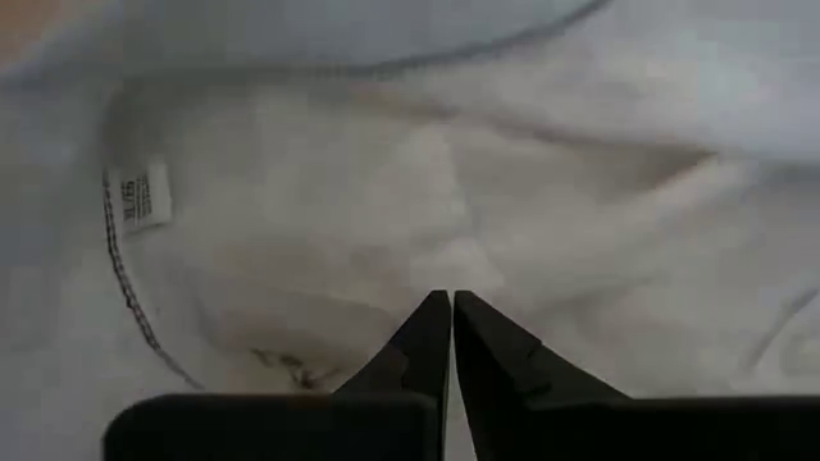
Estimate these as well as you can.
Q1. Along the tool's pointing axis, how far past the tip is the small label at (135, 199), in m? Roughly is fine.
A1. 0.03m

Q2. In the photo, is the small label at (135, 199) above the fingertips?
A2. yes

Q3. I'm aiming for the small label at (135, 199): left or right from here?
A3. left

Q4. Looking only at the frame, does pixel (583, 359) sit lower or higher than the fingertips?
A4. lower

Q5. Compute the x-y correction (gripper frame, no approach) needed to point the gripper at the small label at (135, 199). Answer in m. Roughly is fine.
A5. 0.10m to the left; 0.02m up

